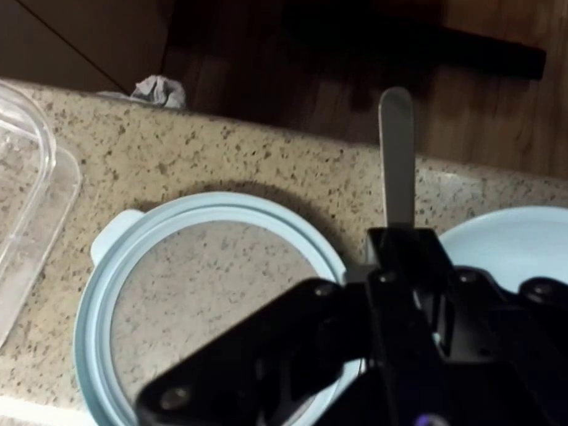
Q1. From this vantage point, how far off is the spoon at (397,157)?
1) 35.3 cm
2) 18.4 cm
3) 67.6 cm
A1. 2

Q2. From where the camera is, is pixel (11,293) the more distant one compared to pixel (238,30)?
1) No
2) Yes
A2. 1

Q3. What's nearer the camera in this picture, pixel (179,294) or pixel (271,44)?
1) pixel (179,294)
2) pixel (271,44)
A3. 1

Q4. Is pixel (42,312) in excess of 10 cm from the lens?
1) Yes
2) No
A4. 1

